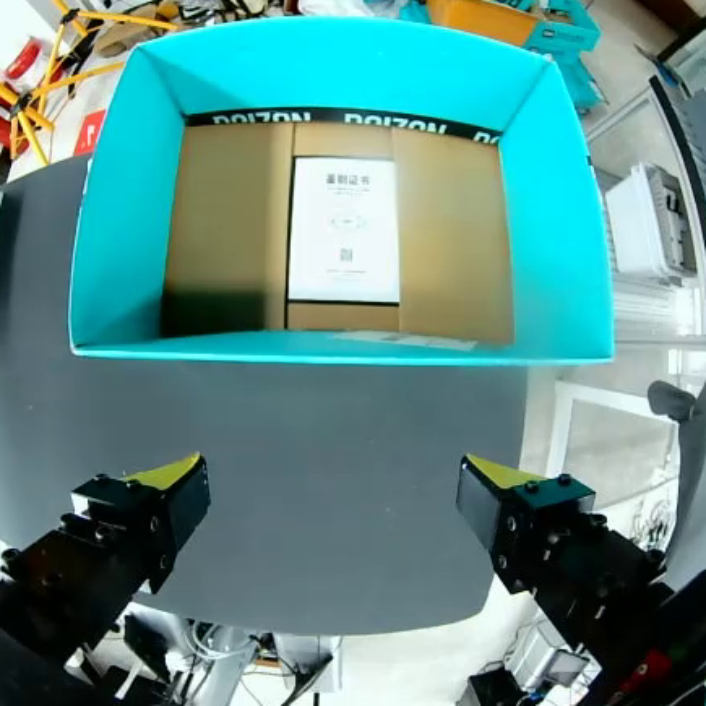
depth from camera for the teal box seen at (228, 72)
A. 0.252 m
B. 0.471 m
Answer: A
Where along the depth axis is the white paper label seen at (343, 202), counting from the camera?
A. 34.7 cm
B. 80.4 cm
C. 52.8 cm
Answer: A
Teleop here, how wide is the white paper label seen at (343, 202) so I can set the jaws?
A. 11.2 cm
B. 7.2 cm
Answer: A
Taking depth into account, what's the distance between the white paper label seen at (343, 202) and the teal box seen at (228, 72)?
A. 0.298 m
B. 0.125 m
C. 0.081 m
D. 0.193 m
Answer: D
